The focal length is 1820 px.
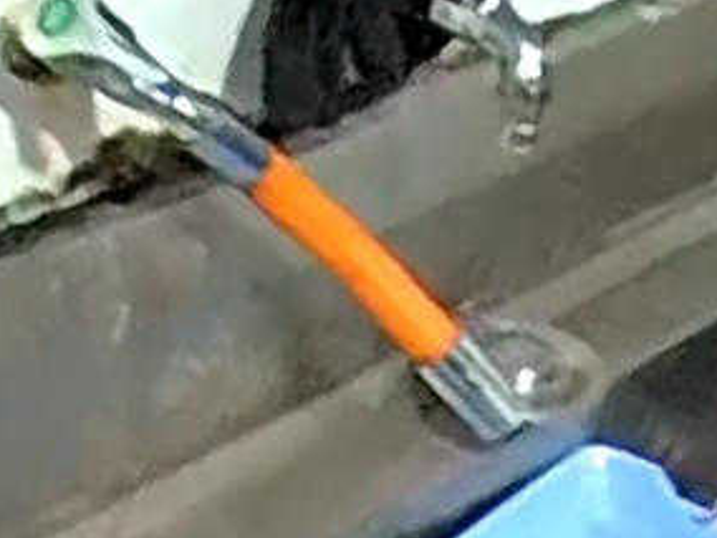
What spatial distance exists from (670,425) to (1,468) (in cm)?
49.8

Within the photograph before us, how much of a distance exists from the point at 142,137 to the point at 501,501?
25.6 centimetres

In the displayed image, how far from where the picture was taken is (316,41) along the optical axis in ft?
2.40

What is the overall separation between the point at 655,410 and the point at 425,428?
0.27 m

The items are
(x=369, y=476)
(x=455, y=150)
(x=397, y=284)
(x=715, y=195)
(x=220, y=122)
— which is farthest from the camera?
(x=715, y=195)

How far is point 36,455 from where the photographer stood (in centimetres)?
69.7

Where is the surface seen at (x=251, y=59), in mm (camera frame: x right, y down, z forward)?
(-43, -84, 731)

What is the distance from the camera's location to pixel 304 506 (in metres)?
0.81

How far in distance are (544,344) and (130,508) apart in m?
0.24

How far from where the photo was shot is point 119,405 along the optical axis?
2.374 feet

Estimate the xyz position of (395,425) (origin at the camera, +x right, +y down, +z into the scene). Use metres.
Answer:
(0.016, 0.071, 0.821)

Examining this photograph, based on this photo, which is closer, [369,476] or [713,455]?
[369,476]

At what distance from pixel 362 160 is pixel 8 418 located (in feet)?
1.12

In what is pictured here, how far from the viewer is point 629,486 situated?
2.926 ft

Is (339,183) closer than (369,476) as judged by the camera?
No

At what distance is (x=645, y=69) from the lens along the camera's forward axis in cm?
104.7

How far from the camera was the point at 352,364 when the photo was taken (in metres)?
0.87

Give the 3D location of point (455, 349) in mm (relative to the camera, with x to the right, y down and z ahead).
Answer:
(38, 32, 721)

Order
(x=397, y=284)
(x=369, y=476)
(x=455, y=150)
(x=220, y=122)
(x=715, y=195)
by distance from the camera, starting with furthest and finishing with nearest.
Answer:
(x=715, y=195) > (x=455, y=150) > (x=369, y=476) > (x=397, y=284) > (x=220, y=122)

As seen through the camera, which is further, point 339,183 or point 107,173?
point 339,183

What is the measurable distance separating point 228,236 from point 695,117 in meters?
0.46

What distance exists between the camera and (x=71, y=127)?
71.1 centimetres

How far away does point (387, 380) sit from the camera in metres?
0.86
